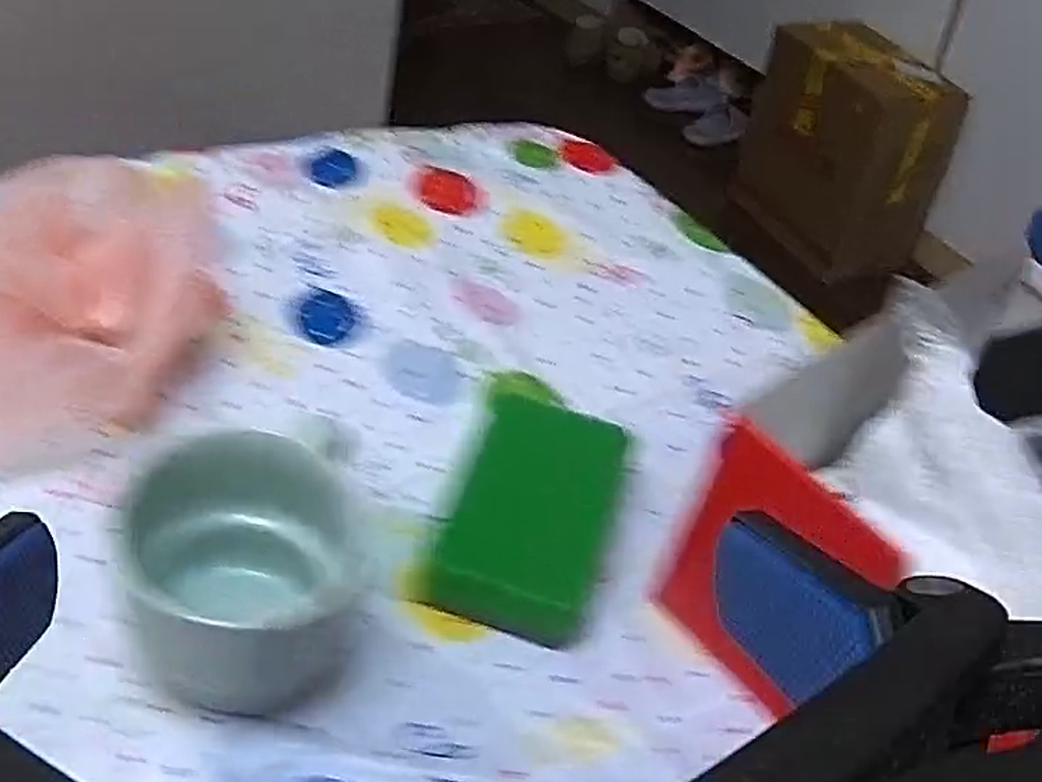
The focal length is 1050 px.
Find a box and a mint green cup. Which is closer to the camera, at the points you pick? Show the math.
Box: pixel (852, 139), depth ≈ 185.8 cm
Mint green cup: pixel (245, 567), depth ≈ 38.7 cm
Depths: 38.7 < 185.8
Closer to the camera: mint green cup
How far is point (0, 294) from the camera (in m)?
0.44
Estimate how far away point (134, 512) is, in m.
0.34
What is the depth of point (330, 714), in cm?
35.7
